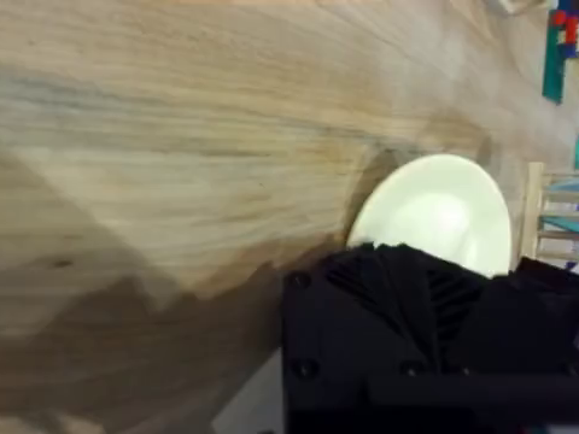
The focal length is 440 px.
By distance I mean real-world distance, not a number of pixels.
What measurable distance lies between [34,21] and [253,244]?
91 mm

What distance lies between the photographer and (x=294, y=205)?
0.172 meters

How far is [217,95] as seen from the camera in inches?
5.33

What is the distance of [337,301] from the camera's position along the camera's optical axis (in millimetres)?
151

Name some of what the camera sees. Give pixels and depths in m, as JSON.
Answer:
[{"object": "dish rack", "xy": [548, 217], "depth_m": 0.556}, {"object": "plate", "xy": [434, 217], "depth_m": 0.217}]

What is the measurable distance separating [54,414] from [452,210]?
0.188 m

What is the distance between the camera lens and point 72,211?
101mm

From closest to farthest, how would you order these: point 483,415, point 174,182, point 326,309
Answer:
point 483,415
point 174,182
point 326,309

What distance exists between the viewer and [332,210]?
0.640ft

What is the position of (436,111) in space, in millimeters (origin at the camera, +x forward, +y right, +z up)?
(288, 94, 68)

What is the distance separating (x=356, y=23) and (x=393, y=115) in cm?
5.7

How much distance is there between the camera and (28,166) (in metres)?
0.093

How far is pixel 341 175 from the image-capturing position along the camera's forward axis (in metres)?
0.199

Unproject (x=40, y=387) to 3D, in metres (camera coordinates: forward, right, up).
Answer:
(0.098, -0.057, -0.039)

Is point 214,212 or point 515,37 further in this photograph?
point 515,37

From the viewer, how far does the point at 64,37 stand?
0.097 meters

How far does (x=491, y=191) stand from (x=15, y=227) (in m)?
0.205

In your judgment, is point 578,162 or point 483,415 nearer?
point 483,415
